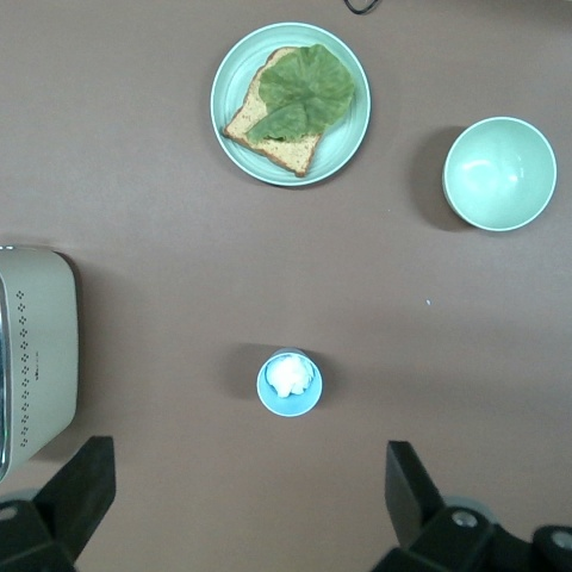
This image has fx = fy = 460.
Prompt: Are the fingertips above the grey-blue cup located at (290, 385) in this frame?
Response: No.

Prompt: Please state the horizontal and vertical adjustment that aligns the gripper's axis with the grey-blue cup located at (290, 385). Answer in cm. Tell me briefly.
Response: You'd move 2.2 cm to the right and 9.5 cm down.

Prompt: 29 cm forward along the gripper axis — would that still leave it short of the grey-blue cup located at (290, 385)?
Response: yes

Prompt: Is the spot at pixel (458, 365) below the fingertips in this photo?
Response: No.

